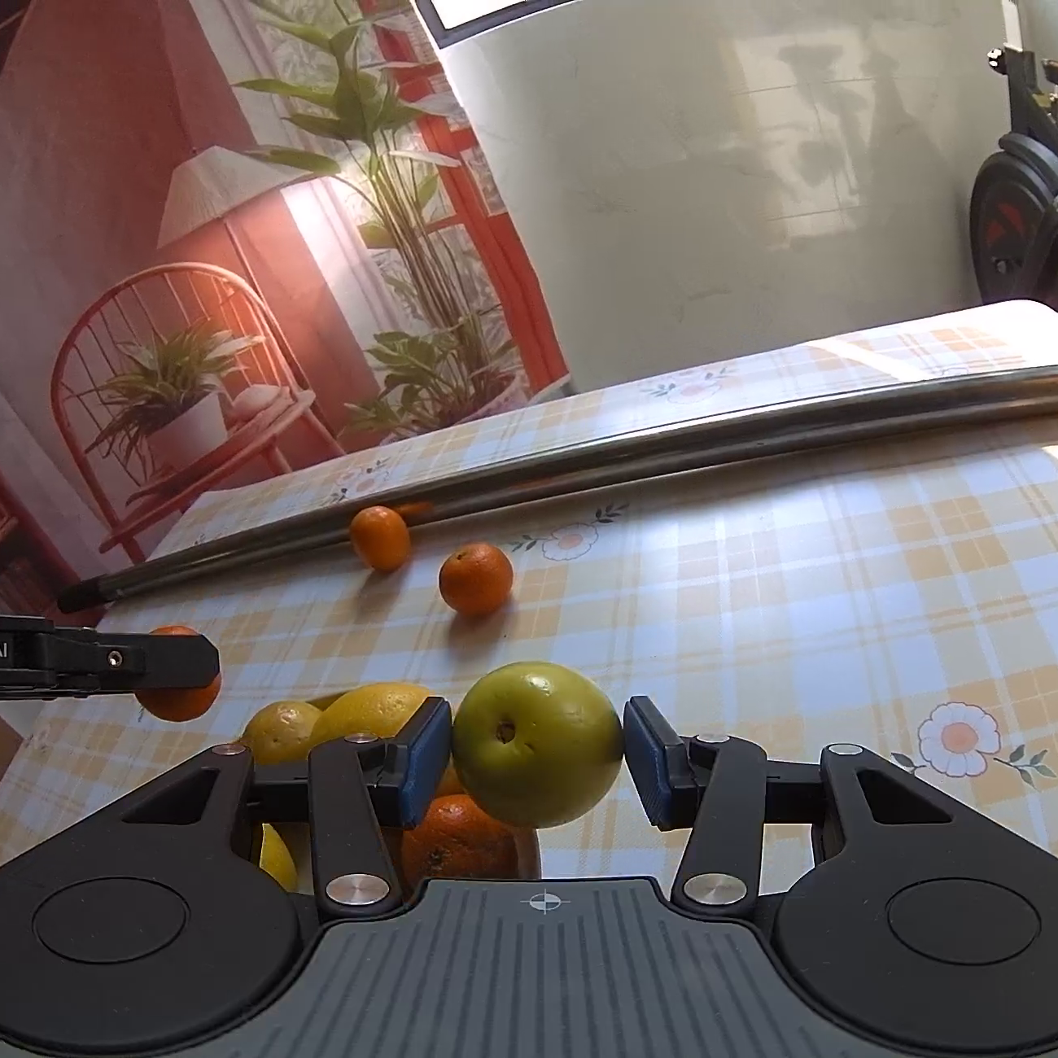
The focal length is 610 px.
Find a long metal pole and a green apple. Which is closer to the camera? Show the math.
Long metal pole: pixel (988, 398), depth ≈ 25.5 cm
Green apple: pixel (535, 732), depth ≈ 13.1 cm
Comparison: 13.1 < 25.5
Answer: green apple
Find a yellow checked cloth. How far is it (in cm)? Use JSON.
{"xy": [988, 608], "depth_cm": 19.4}
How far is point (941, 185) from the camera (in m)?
0.940
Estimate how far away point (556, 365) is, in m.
1.229
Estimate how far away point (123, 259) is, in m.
0.700
